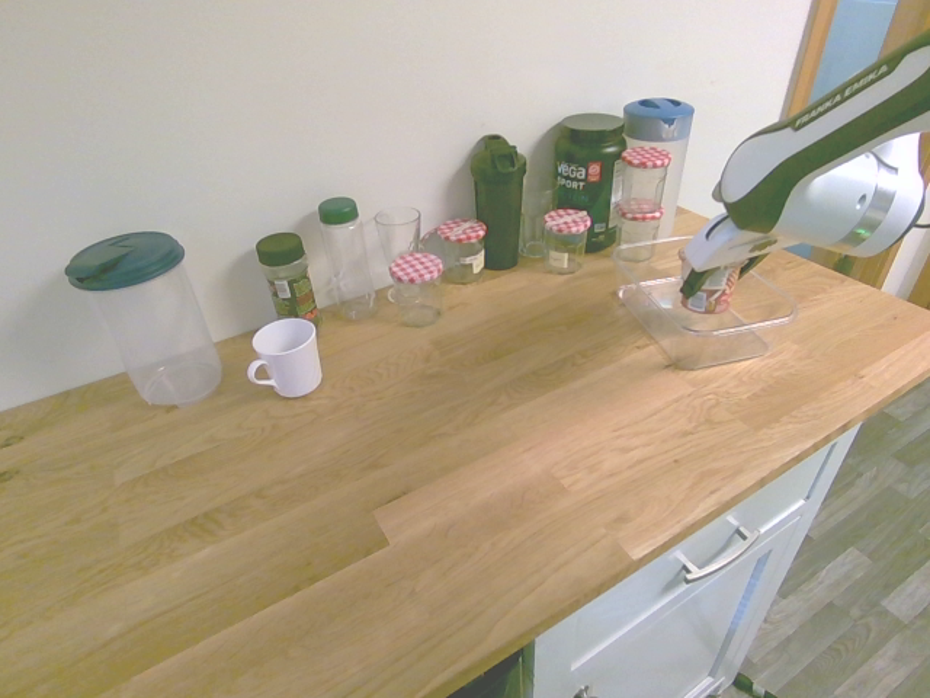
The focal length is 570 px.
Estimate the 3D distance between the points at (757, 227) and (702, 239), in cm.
14.1
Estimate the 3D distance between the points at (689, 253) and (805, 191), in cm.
20.5
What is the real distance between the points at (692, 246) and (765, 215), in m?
0.173
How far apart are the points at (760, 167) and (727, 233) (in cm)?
15.3
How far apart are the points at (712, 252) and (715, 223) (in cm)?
4.0
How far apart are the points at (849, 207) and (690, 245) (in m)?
0.200
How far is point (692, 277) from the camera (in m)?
0.797
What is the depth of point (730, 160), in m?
0.567
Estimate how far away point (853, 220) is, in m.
0.529
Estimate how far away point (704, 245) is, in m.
0.692
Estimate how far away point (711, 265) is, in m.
0.720
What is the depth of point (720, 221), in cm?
65.8
